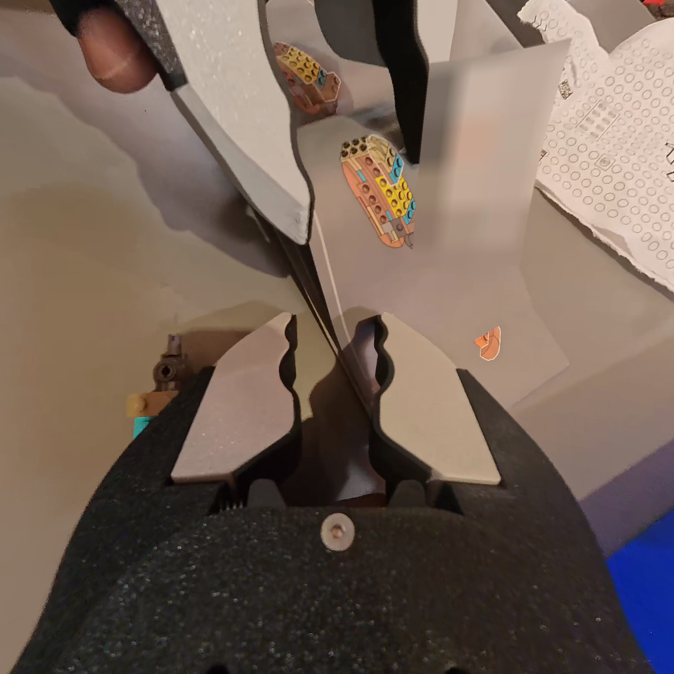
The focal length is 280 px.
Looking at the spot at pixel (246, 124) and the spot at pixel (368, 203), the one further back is the spot at pixel (368, 203).
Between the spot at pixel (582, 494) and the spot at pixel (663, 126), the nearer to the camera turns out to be the spot at pixel (582, 494).
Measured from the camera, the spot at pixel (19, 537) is 11.1 cm away.
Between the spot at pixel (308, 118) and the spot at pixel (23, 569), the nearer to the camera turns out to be the spot at pixel (23, 569).
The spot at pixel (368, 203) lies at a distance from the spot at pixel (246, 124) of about 5.8 cm.
